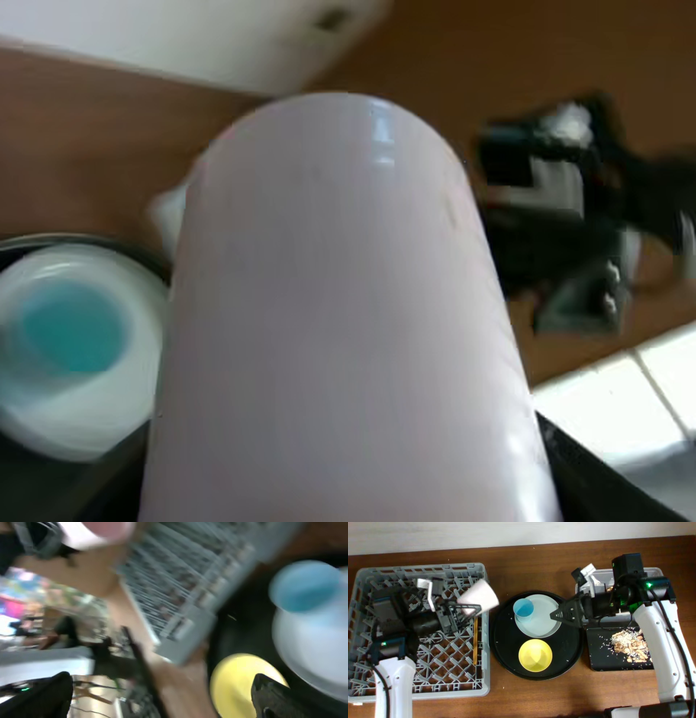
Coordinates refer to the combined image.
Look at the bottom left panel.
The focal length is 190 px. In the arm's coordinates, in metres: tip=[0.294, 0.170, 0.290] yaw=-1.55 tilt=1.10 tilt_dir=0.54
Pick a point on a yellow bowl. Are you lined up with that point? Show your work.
Yellow bowl: at (238, 682)
Going straight down, the gripper lands at: (297, 697)
Gap right in the picture: about -0.084 m
Gap up in the picture: about 0.028 m
Picture right, in the arm's axes = (cos(yaw), sin(yaw)) = (cos(-1.55), sin(-1.55)) = (0.021, -1.000)
Picture up, in the arm's axes = (-sin(yaw), cos(yaw)) = (1.000, 0.021)
Move = gap right * picture right + gap up * picture up = -0.084 * (0.021, -1.000) + 0.028 * (1.000, 0.021) = (0.026, 0.085) m
Goal = tip + move = (0.294, 0.170) + (0.026, 0.085) = (0.320, 0.255) m
Distance to move = sqrt(0.026^2 + 0.085^2) = 0.089 m
Lined up (within 0.02 m)? 0.089 >= 0.02, so no
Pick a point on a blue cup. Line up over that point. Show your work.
Blue cup: at (304, 585)
Going straight down, the gripper lands at: (297, 697)
Gap right in the picture: about 0.062 m
Gap up in the picture: about 0.157 m
Picture right, in the arm's axes = (cos(yaw), sin(yaw)) = (cos(-1.55), sin(-1.55)) = (0.021, -1.000)
Picture up, in the arm's axes = (-sin(yaw), cos(yaw)) = (1.000, 0.021)
Move = gap right * picture right + gap up * picture up = 0.062 * (0.021, -1.000) + 0.157 * (1.000, 0.021) = (0.158, -0.059) m
Goal = tip + move = (0.294, 0.170) + (0.158, -0.059) = (0.452, 0.111) m
Distance to move = sqrt(0.158^2 + (-0.059)^2) = 0.169 m
Lined up already (within 0.02 m)? 0.169 >= 0.02, so no
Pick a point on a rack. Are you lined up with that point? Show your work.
Rack: at (210, 573)
Going straight down, the gripper lands at: (297, 697)
Gap right in the picture: about -0.070 m
Gap up in the picture: about 0.225 m
Picture right, in the arm's axes = (cos(yaw), sin(yaw)) = (cos(-1.55), sin(-1.55)) = (0.021, -1.000)
Picture up, in the arm's axes = (-sin(yaw), cos(yaw)) = (1.000, 0.021)
Move = gap right * picture right + gap up * picture up = -0.070 * (0.021, -1.000) + 0.225 * (1.000, 0.021) = (0.224, 0.075) m
Goal = tip + move = (0.294, 0.170) + (0.224, 0.075) = (0.518, 0.245) m
Distance to move = sqrt(0.224^2 + 0.075^2) = 0.236 m
Lined up (within 0.02 m)? 0.236 >= 0.02, so no
